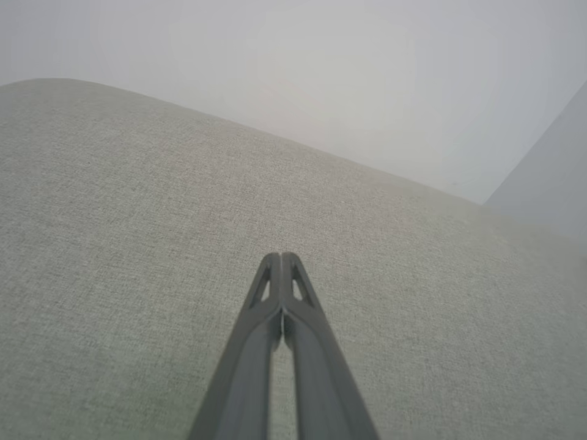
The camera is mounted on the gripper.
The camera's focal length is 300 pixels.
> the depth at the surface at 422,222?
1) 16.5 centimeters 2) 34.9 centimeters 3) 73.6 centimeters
2) 34.9 centimeters
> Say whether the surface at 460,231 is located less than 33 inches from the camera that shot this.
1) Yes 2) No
1) Yes
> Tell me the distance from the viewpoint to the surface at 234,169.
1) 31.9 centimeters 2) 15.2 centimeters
1) 31.9 centimeters
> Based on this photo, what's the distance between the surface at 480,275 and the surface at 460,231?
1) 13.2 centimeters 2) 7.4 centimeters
2) 7.4 centimeters
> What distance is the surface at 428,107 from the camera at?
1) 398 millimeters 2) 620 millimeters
2) 620 millimeters
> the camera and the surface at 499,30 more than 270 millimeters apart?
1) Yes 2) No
1) Yes
